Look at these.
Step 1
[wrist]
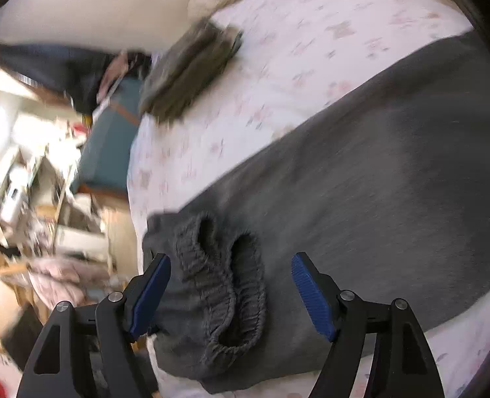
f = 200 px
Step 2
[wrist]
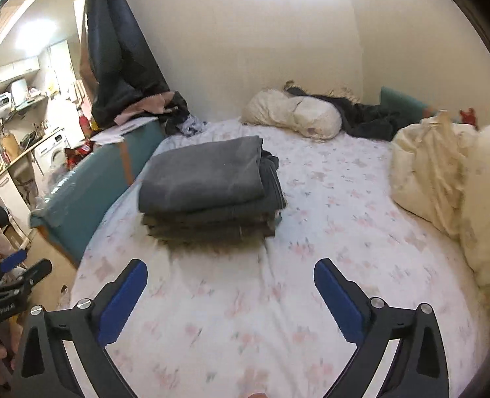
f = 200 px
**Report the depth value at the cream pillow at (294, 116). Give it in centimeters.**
Approximately 91.1 cm.

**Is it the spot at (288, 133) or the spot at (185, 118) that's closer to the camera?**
The spot at (288, 133).

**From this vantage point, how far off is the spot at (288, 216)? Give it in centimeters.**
Approximately 47.6 cm.

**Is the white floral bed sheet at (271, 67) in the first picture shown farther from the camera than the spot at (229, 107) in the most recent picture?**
Nope.

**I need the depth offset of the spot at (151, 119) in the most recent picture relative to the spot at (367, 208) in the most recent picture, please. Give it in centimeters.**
Approximately 36.7 cm.

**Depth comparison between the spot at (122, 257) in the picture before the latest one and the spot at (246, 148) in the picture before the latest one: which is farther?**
The spot at (122, 257) in the picture before the latest one.

